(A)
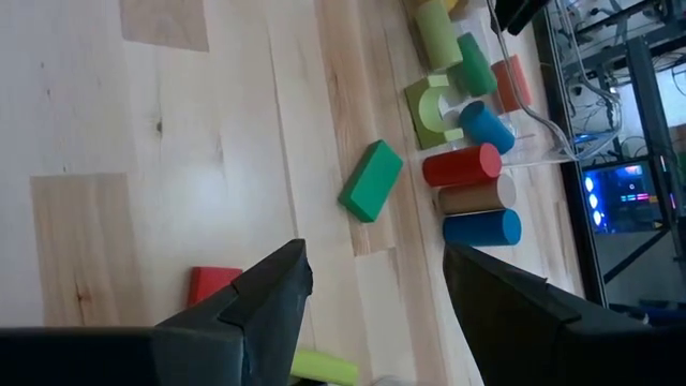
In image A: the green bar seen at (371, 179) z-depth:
263 mm.
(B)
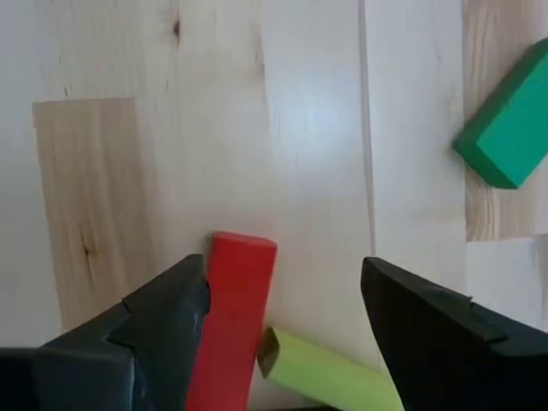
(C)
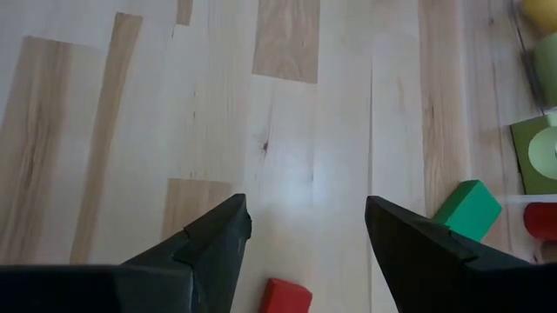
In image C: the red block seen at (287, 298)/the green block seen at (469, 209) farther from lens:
The green block.
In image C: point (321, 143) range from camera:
192 mm.
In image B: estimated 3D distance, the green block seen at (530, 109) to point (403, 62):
54 mm.
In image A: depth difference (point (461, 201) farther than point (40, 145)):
152 mm.
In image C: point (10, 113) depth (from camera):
150 mm.
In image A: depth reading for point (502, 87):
410 mm.
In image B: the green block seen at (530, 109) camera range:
155 mm.
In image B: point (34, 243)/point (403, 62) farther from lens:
Point (403, 62).
